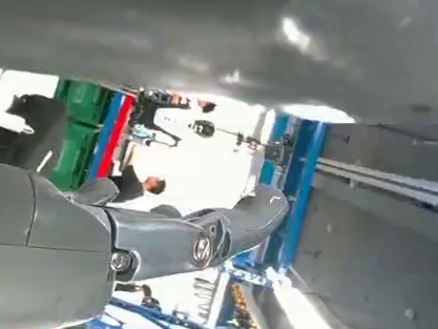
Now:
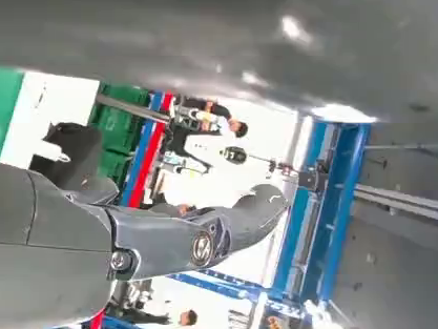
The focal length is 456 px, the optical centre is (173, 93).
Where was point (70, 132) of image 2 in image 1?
[35, 104]
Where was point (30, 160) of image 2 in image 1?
out of view
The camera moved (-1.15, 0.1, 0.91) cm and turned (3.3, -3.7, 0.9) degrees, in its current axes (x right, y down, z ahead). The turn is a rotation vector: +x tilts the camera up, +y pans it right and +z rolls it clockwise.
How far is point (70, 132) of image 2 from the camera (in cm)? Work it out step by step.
Match in image 1: (35, 104)
Lens distortion: small
Without the rotation = (35, 104) rotated by (-3.3, 3.7, -0.9) degrees = (67, 132)
Parallax in x = 67 - 70 = -3 px, too small to triangulate
Depth by eye ≈ 95.1 cm
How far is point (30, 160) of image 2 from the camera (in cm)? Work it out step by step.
Match in image 1: out of view, so can't triangulate
Depth by eye ≈ 89.3 cm
